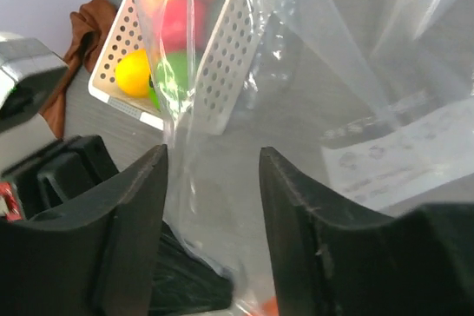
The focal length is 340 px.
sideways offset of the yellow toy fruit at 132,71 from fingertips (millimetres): left: 111
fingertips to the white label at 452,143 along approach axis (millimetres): 69
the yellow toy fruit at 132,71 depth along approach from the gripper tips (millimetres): 248
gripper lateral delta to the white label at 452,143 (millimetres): right: 187
